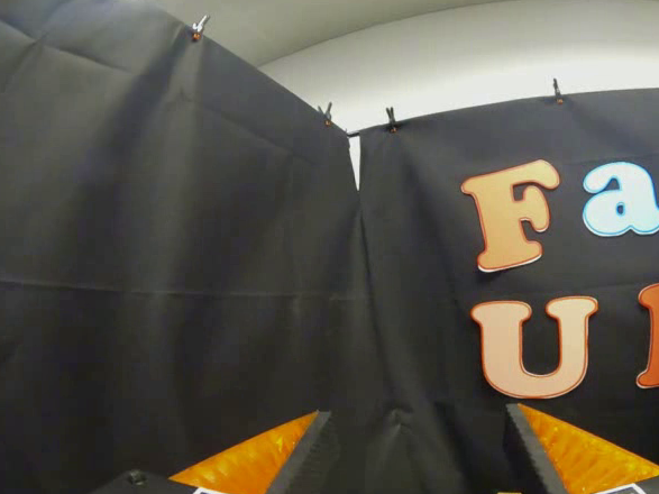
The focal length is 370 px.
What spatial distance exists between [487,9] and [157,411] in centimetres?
231.1

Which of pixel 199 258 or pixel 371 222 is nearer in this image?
pixel 199 258

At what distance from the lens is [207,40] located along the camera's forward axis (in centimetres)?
60.7

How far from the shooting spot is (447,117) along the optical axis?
1052mm

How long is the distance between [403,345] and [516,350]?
0.320 metres

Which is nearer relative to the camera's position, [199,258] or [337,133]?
[199,258]

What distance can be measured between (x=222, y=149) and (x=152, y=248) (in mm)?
265

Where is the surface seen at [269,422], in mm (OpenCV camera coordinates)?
(-131, 368, 600)

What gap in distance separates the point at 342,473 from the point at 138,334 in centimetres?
59.9

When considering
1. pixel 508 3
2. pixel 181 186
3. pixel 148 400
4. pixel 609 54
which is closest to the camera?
pixel 148 400

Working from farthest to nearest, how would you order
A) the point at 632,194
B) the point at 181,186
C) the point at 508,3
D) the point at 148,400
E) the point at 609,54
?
1. the point at 508,3
2. the point at 609,54
3. the point at 632,194
4. the point at 181,186
5. the point at 148,400

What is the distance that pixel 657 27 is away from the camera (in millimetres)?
847

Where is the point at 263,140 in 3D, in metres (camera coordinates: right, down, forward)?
(-0.157, -0.264, 0.764)

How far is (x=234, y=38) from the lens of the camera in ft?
6.907

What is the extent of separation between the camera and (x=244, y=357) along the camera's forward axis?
60.6cm

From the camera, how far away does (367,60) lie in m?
1.830

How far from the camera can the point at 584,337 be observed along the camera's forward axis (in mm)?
698

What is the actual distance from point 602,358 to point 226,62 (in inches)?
46.62

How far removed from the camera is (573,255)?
2.483 feet

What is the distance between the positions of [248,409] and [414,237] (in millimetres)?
713

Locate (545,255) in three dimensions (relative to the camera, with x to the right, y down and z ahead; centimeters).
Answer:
(55.0, 2.5, 80.4)

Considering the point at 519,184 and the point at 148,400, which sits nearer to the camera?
the point at 148,400

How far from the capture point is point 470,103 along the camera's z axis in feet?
3.344
